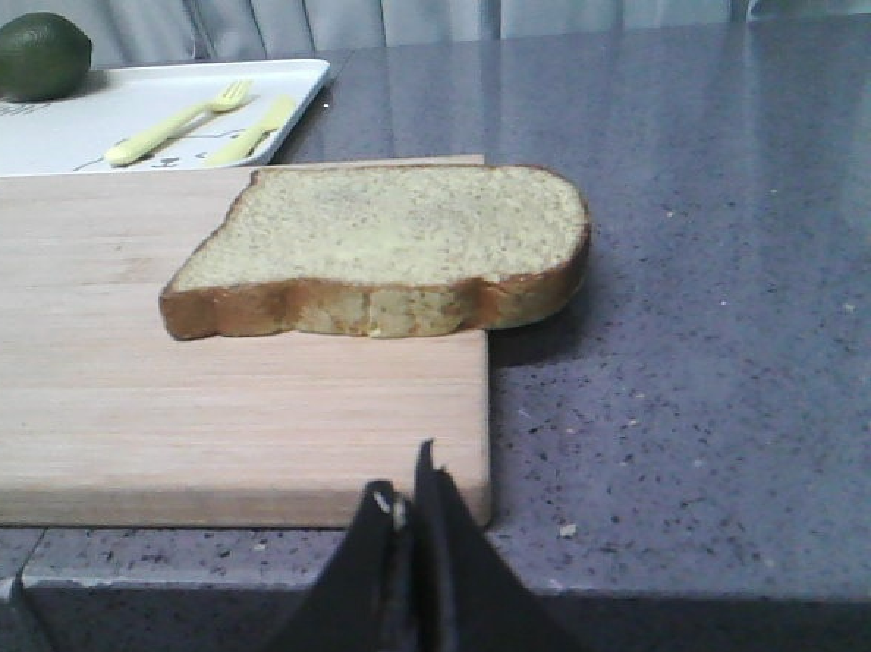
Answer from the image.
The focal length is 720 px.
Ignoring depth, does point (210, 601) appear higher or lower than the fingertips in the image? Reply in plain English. In the image, point (210, 601) appears lower than the fingertips.
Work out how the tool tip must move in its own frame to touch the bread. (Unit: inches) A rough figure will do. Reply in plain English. The fingertips need to go 0 in left, 0 in up and 6 in forward.
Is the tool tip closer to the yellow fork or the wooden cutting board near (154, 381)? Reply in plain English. That would be the wooden cutting board.
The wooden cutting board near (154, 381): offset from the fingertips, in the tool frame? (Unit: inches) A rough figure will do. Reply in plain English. The fingertips will meet the wooden cutting board near (154, 381) after a gripper-frame move of 3 in left, 1 in down and 4 in forward.
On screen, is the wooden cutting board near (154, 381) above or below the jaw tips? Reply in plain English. In the image, the wooden cutting board near (154, 381) is above the jaw tips.
